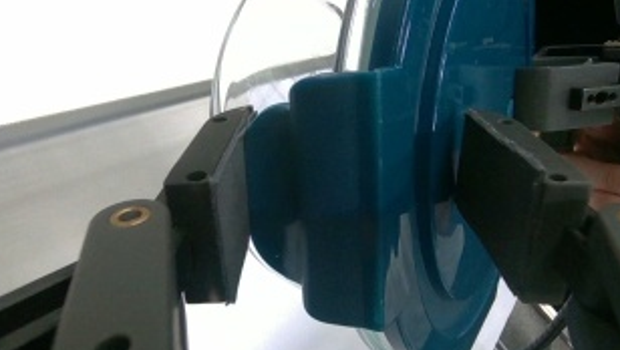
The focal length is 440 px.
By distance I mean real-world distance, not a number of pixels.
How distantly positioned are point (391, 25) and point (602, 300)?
0.217ft

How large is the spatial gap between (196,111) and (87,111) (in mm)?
100

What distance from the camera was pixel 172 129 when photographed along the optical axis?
1.359 ft

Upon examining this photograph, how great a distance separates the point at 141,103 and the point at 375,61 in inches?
14.25

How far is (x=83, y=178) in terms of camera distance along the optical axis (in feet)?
1.132

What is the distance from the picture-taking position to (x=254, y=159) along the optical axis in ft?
0.358

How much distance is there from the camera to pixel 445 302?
0.467 ft

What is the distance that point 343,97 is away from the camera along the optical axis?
0.089 metres

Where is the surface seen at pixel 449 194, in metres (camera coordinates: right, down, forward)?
(0.041, 0.005, 0.126)

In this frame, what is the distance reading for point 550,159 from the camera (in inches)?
3.29

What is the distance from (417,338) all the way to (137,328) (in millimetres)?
87

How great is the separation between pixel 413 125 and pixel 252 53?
0.266 ft

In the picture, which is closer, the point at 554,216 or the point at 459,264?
the point at 554,216

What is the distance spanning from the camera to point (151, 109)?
41.5 cm

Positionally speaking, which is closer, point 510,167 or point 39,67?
point 510,167

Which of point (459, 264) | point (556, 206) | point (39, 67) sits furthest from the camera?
point (39, 67)

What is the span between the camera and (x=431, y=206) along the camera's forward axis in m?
0.113

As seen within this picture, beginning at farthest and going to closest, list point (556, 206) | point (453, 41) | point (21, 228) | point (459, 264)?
1. point (21, 228)
2. point (459, 264)
3. point (453, 41)
4. point (556, 206)

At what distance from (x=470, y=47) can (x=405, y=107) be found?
53mm

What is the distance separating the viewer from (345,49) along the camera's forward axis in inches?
3.85

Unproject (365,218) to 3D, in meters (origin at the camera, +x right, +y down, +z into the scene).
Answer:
(0.012, 0.009, 0.095)

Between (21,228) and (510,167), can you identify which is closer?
(510,167)

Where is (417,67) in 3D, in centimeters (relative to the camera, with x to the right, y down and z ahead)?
(2.5, -2.5, 9.9)
